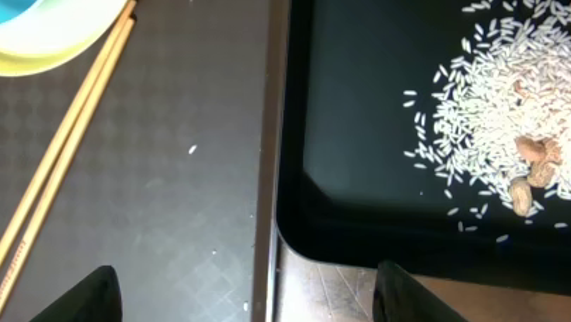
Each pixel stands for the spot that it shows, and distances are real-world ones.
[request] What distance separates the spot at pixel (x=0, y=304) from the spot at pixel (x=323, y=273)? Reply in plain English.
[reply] The Euclidean distance from the spot at pixel (x=0, y=304) to the spot at pixel (x=323, y=273) measures 232 millimetres.
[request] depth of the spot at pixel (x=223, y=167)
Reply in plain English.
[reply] The spot at pixel (x=223, y=167) is at a depth of 279 millimetres.
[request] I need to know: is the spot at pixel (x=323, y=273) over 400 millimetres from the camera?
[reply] no
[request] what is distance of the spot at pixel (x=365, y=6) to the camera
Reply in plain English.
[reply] The spot at pixel (x=365, y=6) appears at a camera distance of 254 millimetres.
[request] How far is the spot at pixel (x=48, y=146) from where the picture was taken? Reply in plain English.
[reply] Measured from the camera, the spot at pixel (x=48, y=146) is 289 millimetres away.
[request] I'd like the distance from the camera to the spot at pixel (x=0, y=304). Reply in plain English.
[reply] The depth of the spot at pixel (x=0, y=304) is 314 millimetres.
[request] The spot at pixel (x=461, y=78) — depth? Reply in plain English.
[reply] The distance from the camera to the spot at pixel (x=461, y=78) is 255 millimetres.
